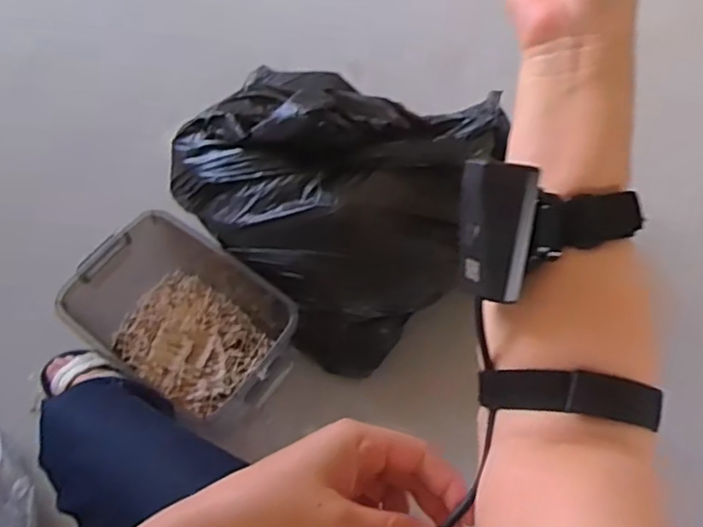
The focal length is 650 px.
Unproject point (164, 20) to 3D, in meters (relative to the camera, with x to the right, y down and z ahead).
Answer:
(-0.331, -0.430, 1.138)

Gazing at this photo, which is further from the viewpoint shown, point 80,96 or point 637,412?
point 80,96

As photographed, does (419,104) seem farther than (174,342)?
Yes

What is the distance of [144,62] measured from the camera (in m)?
1.10

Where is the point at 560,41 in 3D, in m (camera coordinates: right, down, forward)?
(0.113, -0.120, 0.351)

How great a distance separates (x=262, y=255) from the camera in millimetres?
1125

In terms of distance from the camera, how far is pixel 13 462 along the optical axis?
1118 mm

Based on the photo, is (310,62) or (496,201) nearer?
(496,201)

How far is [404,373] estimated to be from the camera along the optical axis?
3.946ft

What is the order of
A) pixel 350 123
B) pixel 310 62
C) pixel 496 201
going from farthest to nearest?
pixel 310 62 > pixel 350 123 > pixel 496 201

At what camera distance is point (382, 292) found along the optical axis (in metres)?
1.13

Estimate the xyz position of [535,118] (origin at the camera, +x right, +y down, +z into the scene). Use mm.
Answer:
(103, -81, 363)

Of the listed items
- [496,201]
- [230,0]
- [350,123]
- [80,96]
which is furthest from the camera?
[230,0]

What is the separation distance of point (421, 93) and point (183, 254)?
2.502ft

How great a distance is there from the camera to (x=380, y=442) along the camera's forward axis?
0.36 metres

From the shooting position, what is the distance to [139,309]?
49.41 inches

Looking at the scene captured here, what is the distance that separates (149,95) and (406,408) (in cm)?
72.4

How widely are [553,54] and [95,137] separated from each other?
893 millimetres

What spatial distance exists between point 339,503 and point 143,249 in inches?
37.61

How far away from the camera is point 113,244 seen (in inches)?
45.12

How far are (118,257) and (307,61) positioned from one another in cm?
66.6

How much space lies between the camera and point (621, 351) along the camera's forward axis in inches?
12.92

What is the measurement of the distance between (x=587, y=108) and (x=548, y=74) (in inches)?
1.20
